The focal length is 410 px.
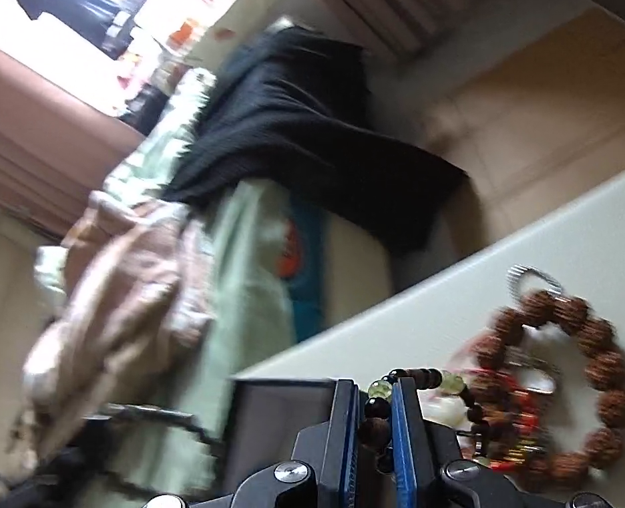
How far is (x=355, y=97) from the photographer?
3.335 ft

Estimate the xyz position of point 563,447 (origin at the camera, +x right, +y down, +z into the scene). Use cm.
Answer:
(11.0, 8.6, 14.3)

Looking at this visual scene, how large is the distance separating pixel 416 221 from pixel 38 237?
7.146 ft

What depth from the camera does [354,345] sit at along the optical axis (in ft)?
0.92

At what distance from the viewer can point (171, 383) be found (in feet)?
1.56

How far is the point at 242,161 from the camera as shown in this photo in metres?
0.64

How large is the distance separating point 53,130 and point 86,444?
6.171 feet

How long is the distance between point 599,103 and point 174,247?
2.820ft

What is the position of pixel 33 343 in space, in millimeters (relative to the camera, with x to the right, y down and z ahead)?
(-1485, 419, 1758)

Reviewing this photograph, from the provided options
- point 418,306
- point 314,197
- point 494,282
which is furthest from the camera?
point 314,197

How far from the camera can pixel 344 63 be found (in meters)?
1.00

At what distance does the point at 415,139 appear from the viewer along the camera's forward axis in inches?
43.32

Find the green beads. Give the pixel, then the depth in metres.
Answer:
(453,384), 0.163 metres

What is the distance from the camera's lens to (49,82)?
4.680 ft

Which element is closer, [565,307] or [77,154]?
[565,307]

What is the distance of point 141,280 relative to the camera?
53.7cm

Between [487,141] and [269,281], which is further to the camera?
[487,141]

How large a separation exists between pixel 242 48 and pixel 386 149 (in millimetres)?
969

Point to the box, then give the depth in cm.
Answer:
[278,416], 25.5 cm
